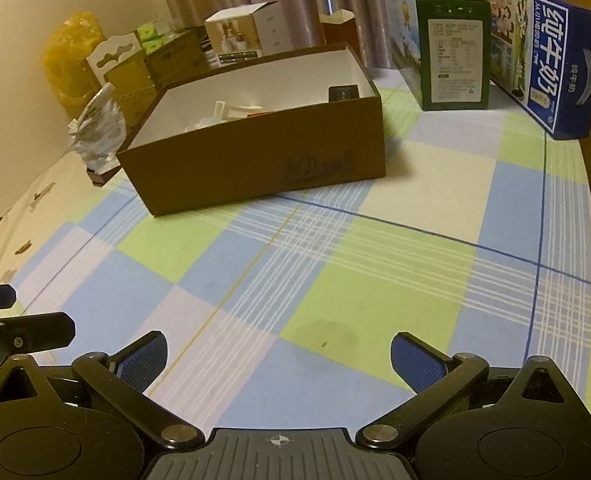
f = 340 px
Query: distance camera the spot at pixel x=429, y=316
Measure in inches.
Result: ~11.6 inches.
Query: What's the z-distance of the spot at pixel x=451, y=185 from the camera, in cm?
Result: ~40.4 centimetres.
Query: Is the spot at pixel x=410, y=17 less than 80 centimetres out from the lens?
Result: Yes.
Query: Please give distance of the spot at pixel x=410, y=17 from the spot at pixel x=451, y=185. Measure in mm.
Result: ~293 millimetres.
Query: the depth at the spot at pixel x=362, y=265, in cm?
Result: ~35.3 centimetres.
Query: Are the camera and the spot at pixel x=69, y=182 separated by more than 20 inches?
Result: Yes.
